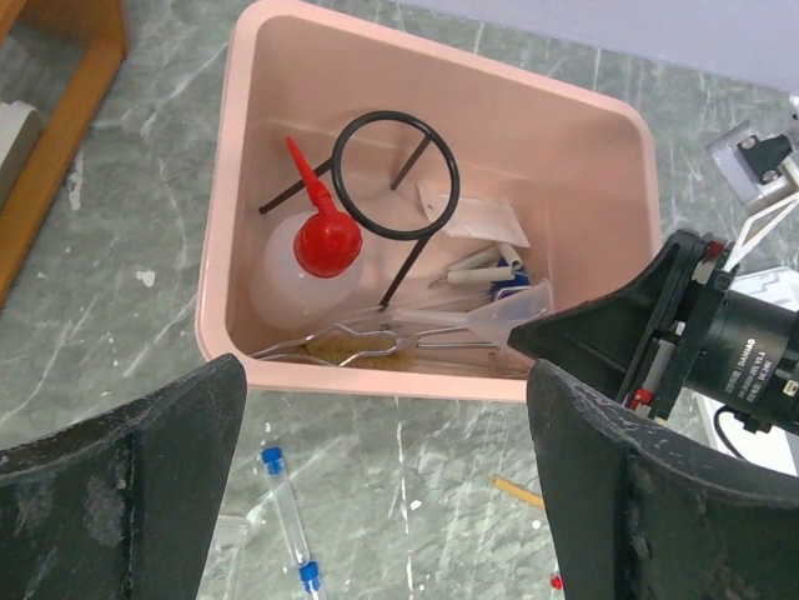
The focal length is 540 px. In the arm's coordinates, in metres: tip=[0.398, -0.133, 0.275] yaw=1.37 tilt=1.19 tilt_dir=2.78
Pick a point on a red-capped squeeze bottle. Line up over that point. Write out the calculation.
Red-capped squeeze bottle: pixel (307, 271)
Going straight down, the gripper lands at: (259, 416)
Offset right in the picture ~ 0.004 m
Offset up in the picture ~ 0.073 m
Picture right, in the arm's axes = (cos(yaw), sin(yaw)) = (cos(1.37), sin(1.37)) = (0.199, 0.980)
Picture up, in the arm's axes = (-sin(yaw), cos(yaw)) = (-0.980, 0.199)
Move = offset right * picture right + offset up * picture up = 0.004 * (0.199, 0.980) + 0.073 * (-0.980, 0.199) = (-0.071, 0.018) m
Target = tip + move = (0.398, -0.133) + (-0.071, 0.018) = (0.327, -0.115) m
Distance to move = sqrt((-0.071)**2 + 0.018**2) = 0.073 m
Lined up before moving (within 0.02 m)? 0.073 >= 0.02, so no
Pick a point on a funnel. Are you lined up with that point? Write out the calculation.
Funnel: pixel (527, 305)
Going straight down, the gripper lands at: (259, 416)
Offset right in the picture ~ 0.183 m
Offset up in the picture ~ 0.085 m
Picture right, in the arm's axes = (cos(yaw), sin(yaw)) = (cos(1.37), sin(1.37)) = (0.199, 0.980)
Picture up, in the arm's axes = (-sin(yaw), cos(yaw)) = (-0.980, 0.199)
Move = offset right * picture right + offset up * picture up = 0.183 * (0.199, 0.980) + 0.085 * (-0.980, 0.199) = (-0.047, 0.196) m
Target = tip + move = (0.398, -0.133) + (-0.047, 0.196) = (0.351, 0.063) m
Distance to move = sqrt((-0.047)**2 + 0.196**2) = 0.202 m
Lined up (within 0.02 m)? 0.202 >= 0.02, so no
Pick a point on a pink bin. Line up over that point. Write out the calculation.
Pink bin: pixel (549, 143)
Going straight down, the gripper lands at: (259, 416)
Offset right in the picture ~ 0.189 m
Offset up in the picture ~ 0.208 m
Picture right, in the arm's axes = (cos(yaw), sin(yaw)) = (cos(1.37), sin(1.37)) = (0.199, 0.980)
Picture up, in the arm's axes = (-sin(yaw), cos(yaw)) = (-0.980, 0.199)
Move = offset right * picture right + offset up * picture up = 0.189 * (0.199, 0.980) + 0.208 * (-0.980, 0.199) = (-0.166, 0.227) m
Target = tip + move = (0.398, -0.133) + (-0.166, 0.227) = (0.232, 0.094) m
Distance to move = sqrt((-0.166)**2 + 0.227**2) = 0.281 m
Lined up before moving (within 0.02 m)? 0.281 >= 0.02, so no
